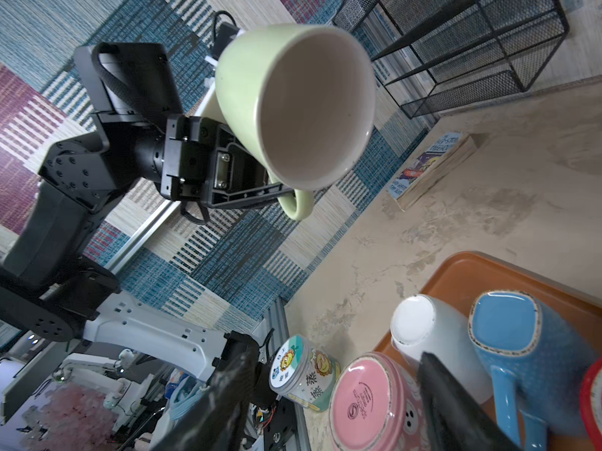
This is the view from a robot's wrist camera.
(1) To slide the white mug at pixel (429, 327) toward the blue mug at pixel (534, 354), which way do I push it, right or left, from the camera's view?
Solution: Right
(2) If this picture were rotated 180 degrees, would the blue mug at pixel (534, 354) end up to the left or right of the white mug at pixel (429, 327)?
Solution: Left
